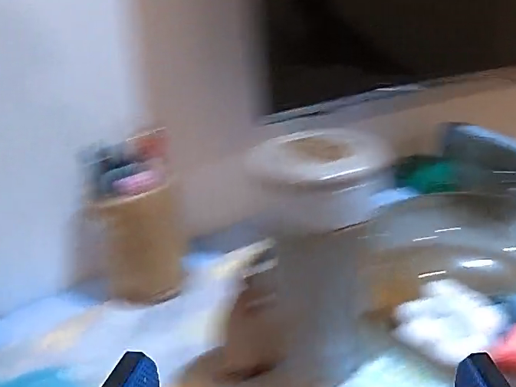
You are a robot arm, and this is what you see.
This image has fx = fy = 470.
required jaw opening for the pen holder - 7.7 centimetres
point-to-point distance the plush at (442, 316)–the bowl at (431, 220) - 15.0 centimetres
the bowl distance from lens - 49.4 centimetres
